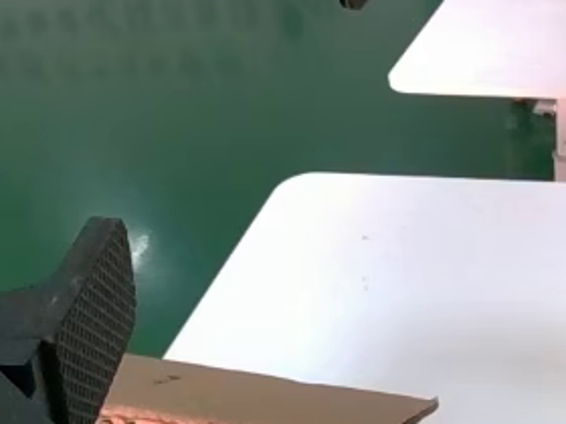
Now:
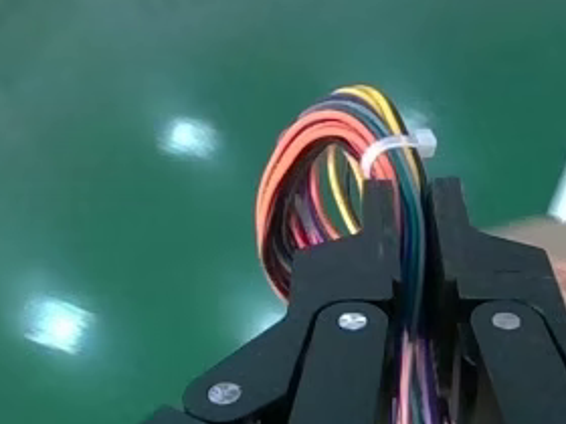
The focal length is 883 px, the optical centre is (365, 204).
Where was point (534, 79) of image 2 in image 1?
[244, 213]
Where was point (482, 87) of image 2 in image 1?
[191, 214]
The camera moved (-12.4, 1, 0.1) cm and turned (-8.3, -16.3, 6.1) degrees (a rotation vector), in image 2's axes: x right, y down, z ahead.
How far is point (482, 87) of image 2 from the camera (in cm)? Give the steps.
Match in image 1: (191, 214)
Lens distortion: small
Corrected for the turn = (191, 214) rotated by (8.3, 16.3, -6.1) degrees = (439, 91)
Shift in x = 439 - 482 = -43 px
Pixels from centre = 439 - 365 = 74 px
Depth = (focal length * move right - pixels from centre * move ahead) / shift = (883 * (-12.4) - 74 * 0.1) / (-43) = (-10949.2 - 7.4) / (-43) = -10956.6 / (-43) = 254.8 cm
